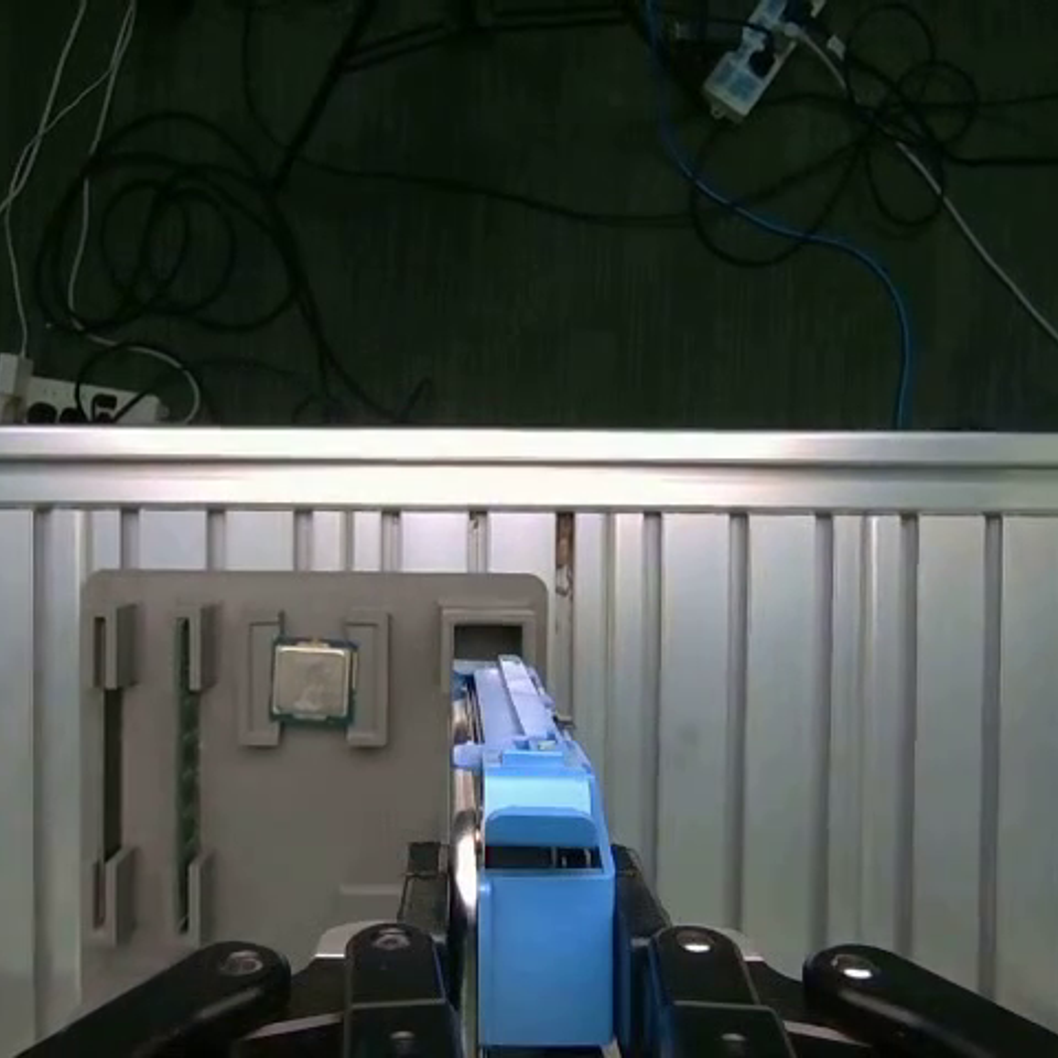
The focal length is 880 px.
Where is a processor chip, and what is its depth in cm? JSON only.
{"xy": [314, 671], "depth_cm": 37.9}
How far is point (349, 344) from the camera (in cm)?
123.4
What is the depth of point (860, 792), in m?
0.404
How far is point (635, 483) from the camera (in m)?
0.401
